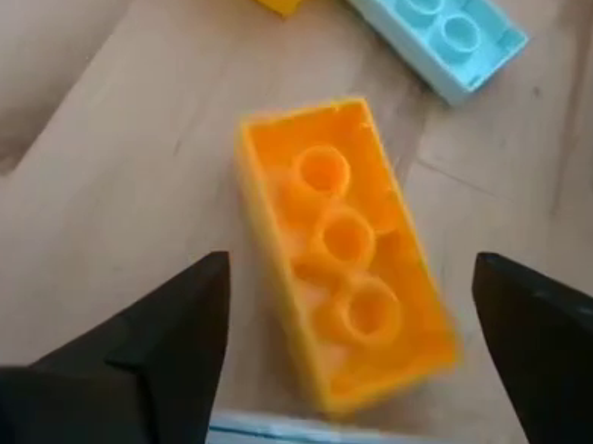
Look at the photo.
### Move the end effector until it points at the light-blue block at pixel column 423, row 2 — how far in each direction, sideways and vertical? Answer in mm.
right: 24; up: 57

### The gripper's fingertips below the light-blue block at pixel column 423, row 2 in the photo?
yes

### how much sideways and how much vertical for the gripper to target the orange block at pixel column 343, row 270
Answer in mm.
left: 3; up: 3

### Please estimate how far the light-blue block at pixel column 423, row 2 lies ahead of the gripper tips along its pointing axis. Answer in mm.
63

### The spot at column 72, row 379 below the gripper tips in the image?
yes

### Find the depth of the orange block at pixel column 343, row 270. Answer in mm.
105

